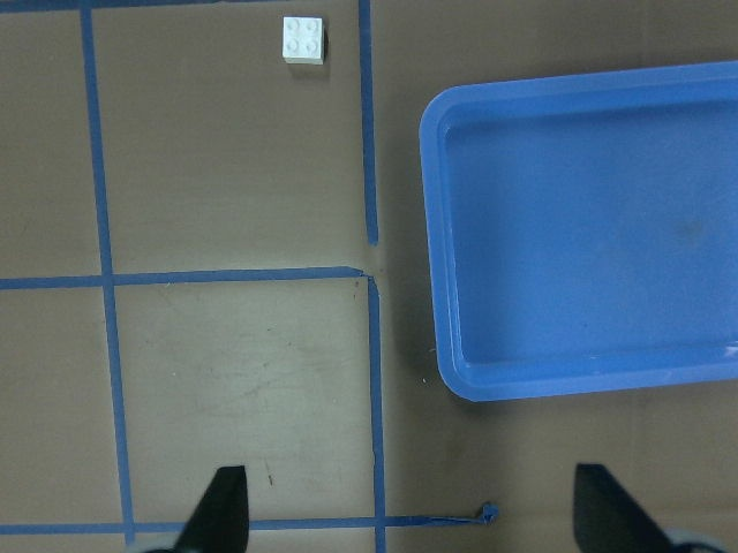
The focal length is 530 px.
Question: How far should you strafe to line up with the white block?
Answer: That's 7.4 cm to the left.

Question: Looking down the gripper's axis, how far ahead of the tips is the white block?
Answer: 31.3 cm.

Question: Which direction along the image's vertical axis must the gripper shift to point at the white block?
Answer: Needs to go up.

